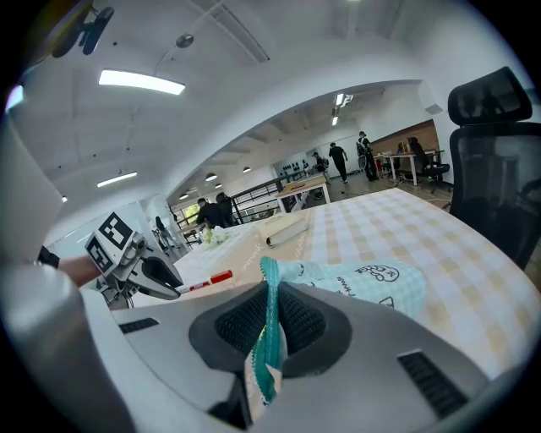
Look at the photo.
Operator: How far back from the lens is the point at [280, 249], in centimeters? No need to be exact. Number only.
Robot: 41
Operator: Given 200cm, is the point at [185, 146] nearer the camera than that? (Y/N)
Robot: N.
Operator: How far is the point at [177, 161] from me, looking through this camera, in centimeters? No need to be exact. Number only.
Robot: 329
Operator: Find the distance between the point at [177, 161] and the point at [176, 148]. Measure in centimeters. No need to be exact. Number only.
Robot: 43
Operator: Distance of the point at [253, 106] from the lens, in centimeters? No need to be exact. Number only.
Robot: 224
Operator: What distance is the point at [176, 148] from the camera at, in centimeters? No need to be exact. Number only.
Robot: 306
